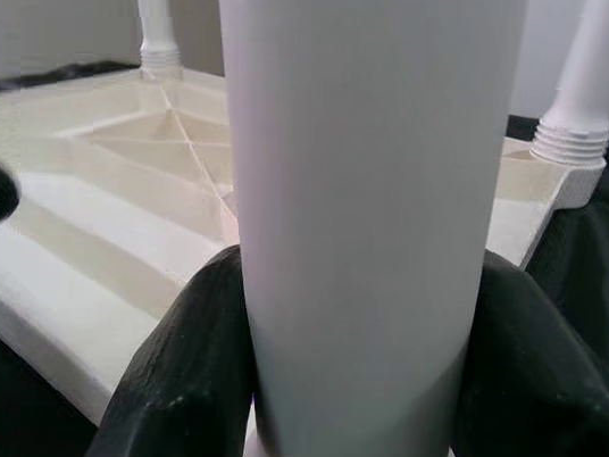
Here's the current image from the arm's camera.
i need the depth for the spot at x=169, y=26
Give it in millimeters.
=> Around 529 millimeters.
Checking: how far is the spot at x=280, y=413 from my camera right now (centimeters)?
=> The depth is 7.1 centimeters.
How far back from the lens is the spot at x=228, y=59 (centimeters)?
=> I'd say 5.9 centimeters.
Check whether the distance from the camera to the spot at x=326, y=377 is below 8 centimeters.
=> Yes.
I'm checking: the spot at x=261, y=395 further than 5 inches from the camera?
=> No.
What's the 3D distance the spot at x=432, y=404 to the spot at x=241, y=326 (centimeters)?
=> Roughly 3.0 centimeters.
